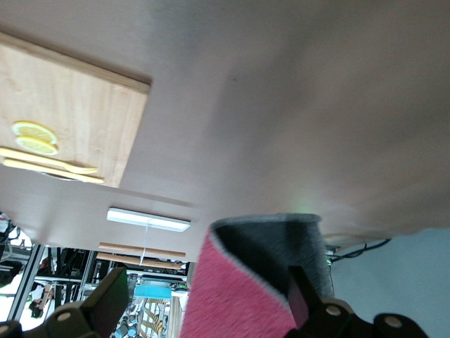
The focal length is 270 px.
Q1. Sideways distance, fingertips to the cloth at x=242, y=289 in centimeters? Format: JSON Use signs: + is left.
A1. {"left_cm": -2.3}

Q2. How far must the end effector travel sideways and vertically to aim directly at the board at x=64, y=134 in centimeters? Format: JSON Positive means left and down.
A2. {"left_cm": 23.8, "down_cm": -8.4}

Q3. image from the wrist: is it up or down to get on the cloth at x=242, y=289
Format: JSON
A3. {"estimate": "down"}

